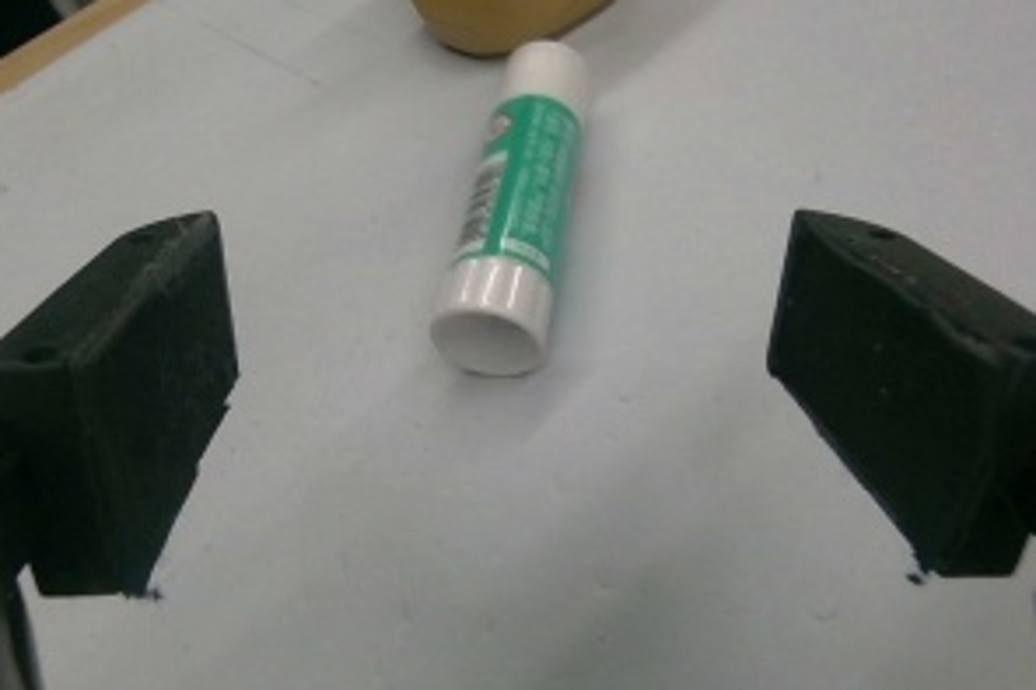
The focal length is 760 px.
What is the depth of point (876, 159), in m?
0.186
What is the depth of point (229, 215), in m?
0.242
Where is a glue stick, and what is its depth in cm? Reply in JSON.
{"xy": [495, 313], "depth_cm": 15.7}
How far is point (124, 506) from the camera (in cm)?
7.6
